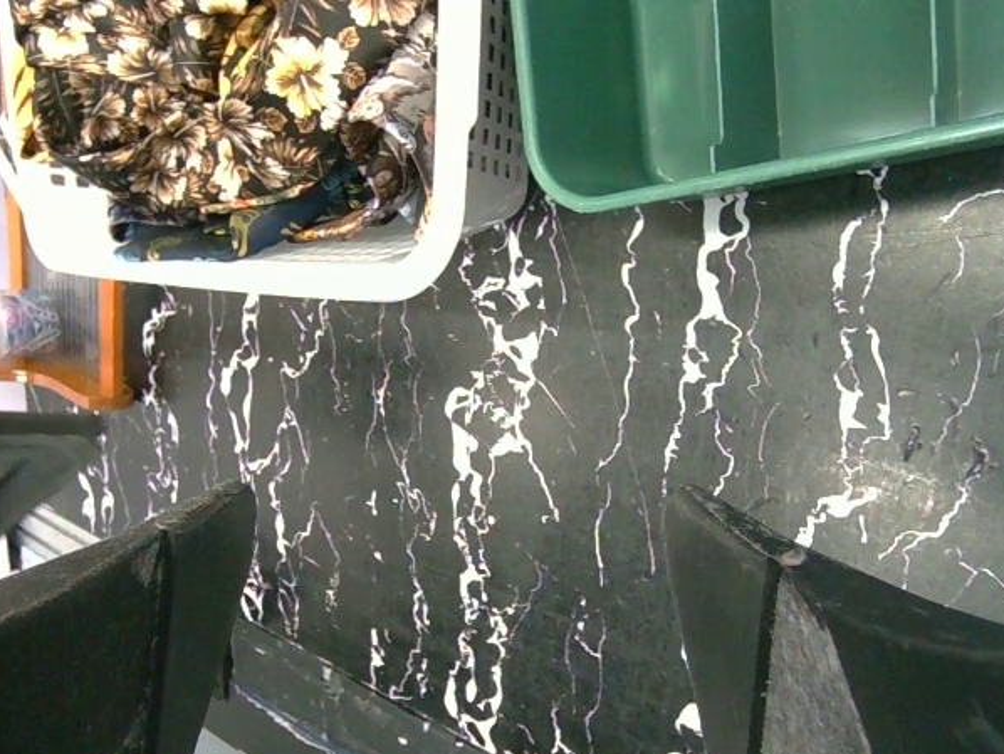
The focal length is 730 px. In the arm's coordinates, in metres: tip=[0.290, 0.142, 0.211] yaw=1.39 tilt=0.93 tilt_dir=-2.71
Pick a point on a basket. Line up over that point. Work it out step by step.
Basket: pixel (380, 267)
Spot straight below the gripper: (758, 393)
Error right in the image ≈ -0.114 m
Error up in the image ≈ 0.052 m
Image right, in the arm's axes = (cos(yaw), sin(yaw)) = (cos(1.39), sin(1.39)) = (0.180, 0.984)
Image up, in the arm's axes = (-sin(yaw), cos(yaw)) = (-0.984, 0.180)
Move = error right × image right + error up × image up = -0.114 × (0.180, 0.984) + 0.052 × (-0.984, 0.180) = (-0.072, -0.103) m
Goal = tip + move = (0.290, 0.142) + (-0.072, -0.103) = (0.218, 0.039) m
Length of the move = √((-0.072)² + (-0.103)²) = 0.126 m
Lined up before the move (within 0.02 m)? 0.126 ≥ 0.02, so no
